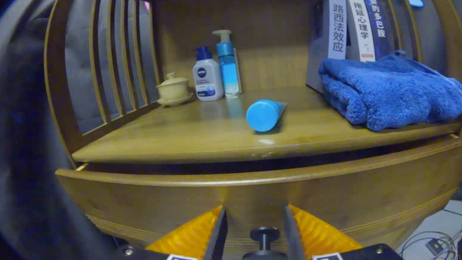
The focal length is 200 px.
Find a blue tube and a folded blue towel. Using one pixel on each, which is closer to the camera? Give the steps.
Blue tube: pixel (264, 114), depth ≈ 18.6 cm
Folded blue towel: pixel (390, 93), depth ≈ 14.8 cm
Depths: 14.8 < 18.6
Closer to the camera: folded blue towel
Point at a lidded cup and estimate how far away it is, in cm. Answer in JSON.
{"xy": [174, 88], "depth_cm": 40.1}
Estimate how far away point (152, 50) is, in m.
0.420
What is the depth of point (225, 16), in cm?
41.2
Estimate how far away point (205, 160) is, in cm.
16.9
